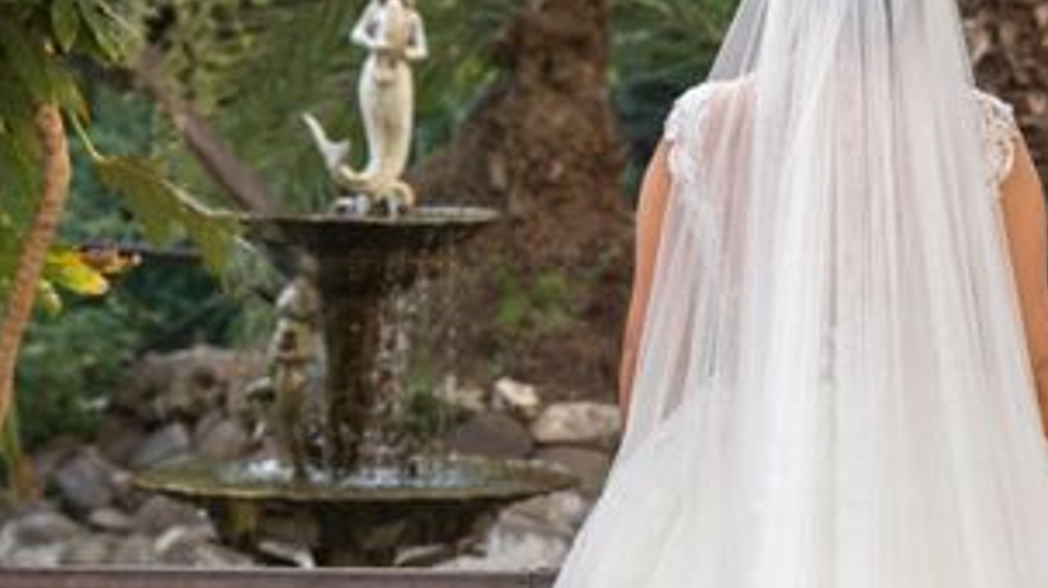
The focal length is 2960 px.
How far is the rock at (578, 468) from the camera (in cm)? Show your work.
Edge pixels: (536, 457), (608, 469)
Physical size ~ 37.0 cm
Apparent size = sqrt((608 - 536)**2 + (469 - 457)**2) = 73 px
Distance from the camera = focal length * physical size / apparent size = 2960 * 37.0 / 73 = 1500.3 cm
